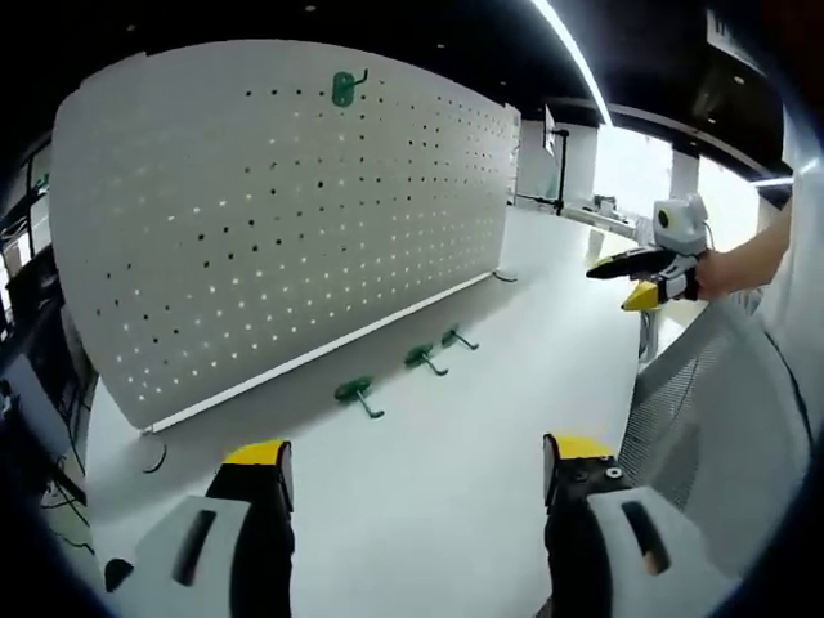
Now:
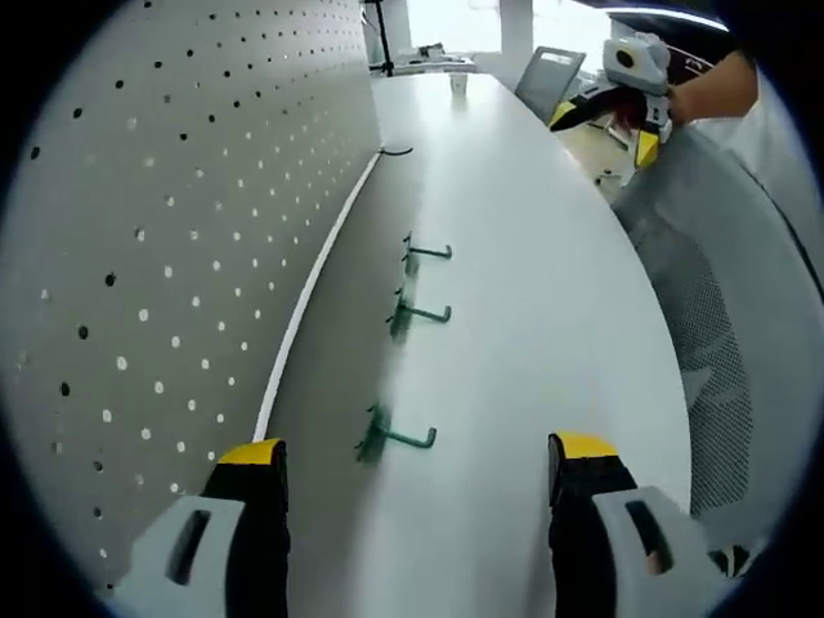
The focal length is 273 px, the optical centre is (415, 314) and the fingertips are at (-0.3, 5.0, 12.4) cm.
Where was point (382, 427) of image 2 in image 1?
[360, 394]
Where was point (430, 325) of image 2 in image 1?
[430, 372]
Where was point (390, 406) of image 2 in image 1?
[374, 390]
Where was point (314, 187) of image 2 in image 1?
[410, 273]
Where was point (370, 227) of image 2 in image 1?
[439, 314]
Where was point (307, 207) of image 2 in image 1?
[398, 282]
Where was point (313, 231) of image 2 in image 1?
[395, 298]
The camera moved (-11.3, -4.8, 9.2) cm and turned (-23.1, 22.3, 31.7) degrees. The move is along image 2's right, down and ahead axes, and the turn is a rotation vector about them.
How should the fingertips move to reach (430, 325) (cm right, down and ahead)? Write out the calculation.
Same point in image 1: (430, 372)
Lens distortion: small
Corrected for the turn = (430, 372) rotated by (23.1, -22.3, -31.7) degrees = (323, 278)
Shift in x = 323 − 430 = -107 px
Pixels from centre = 323 − 415 = -92 px
Depth = (focal length × move right − pixels from centre × move ahead) / shift = (273 × (-11.3) − (-92) × 9.2) / (-107) = (-3084.9 − (-846.4)) / (-107) = -2238.5 / (-107) = 20.9 cm
Right of the camera = (x − centre x) × depth / focal length = (430 − 415) × 20.9 / 273 = 1.1 cm
Down from the camera = (y − centre y) × depth / focal length = (325 − 314) × 20.9 / 273 = 0.8 cm
From the fingertips = (right, down, depth) − fingertips = (1.1, 0.8, 20.9) − (-0.3, 5.0, 12.4) = (1.4, -4.2, 8.5) cm
Between the fingers? no
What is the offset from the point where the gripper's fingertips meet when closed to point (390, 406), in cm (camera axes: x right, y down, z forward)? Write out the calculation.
Same point in image 1: (374, 390)
Lens distortion: small
Corrected for the turn = (374, 390) rotated by (23.1, -22.3, -31.7) degrees = (283, 326)
Shift in x = 283 − 390 = -107 px
Pixels from centre = 283 − 415 = -132 px
Depth = (focal length × move right − pixels from centre × move ahead) / shift = (273 × (-11.3) − (-132) × 9.2) / (-107) = (-3084.9 − (-1214.4)) / (-107) = -1870.5 / (-107) = 17.5 cm
Right of the camera ≈ -1.7 cm
Down from the camera ≈ 6.1 cm
From the fingertips = (right, down, depth) − fingertips = (-1.7, 6.1, 17.5) − (-0.3, 5.0, 12.4) = (-1.4, 1.1, 5.1) cm
Between the fingers? no
